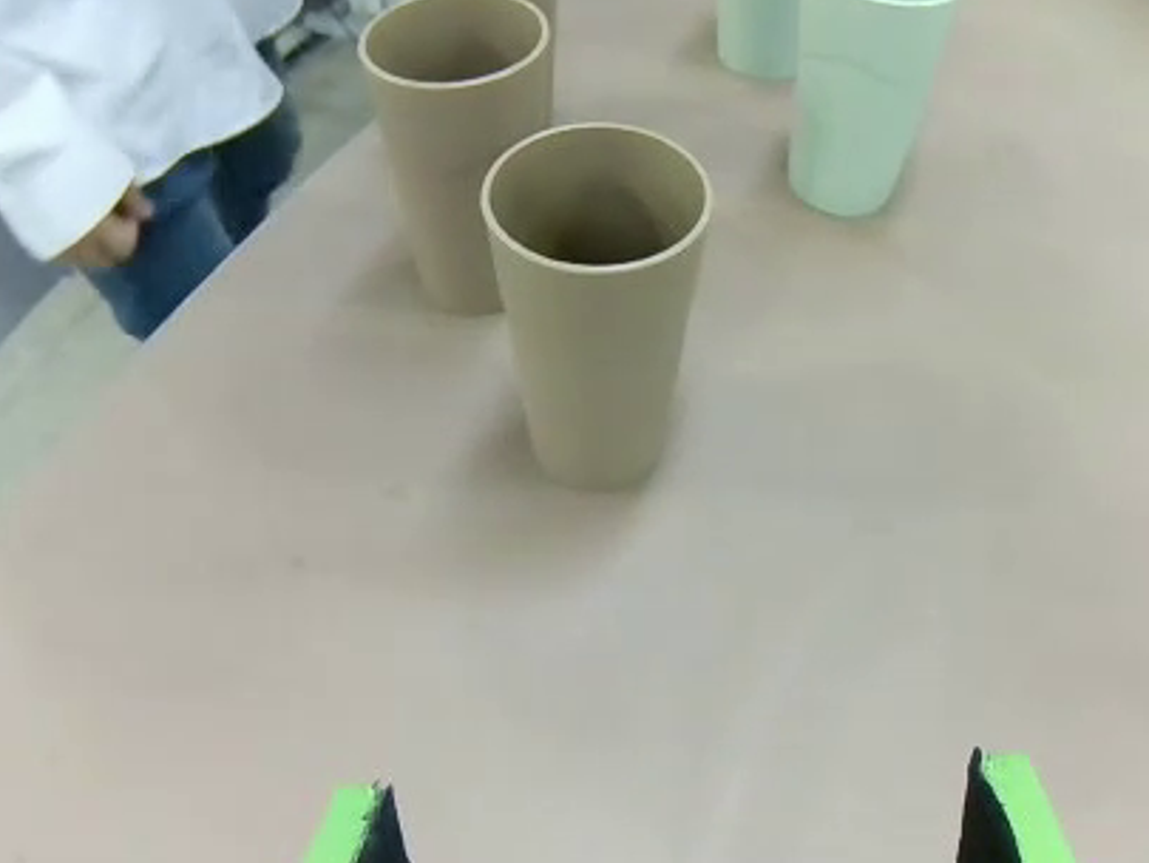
Operator: Moving the center of a region of interest from the end khaki cup located at (597, 208) over to the mint cup located at (838, 157), is the horizontal move to the left or right?
Robot: Right.
Operator: If the image were rotated 180 degrees in its own plane, which side of the end khaki cup located at (597, 208) would the mint cup located at (838, 157) be on, left or right?
Robot: Left.
